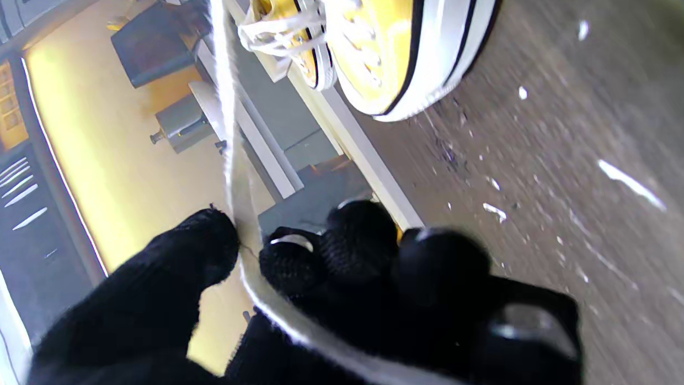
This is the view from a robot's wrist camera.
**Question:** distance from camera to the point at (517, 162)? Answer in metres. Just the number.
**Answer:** 0.160

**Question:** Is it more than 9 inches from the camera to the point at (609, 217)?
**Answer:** No.

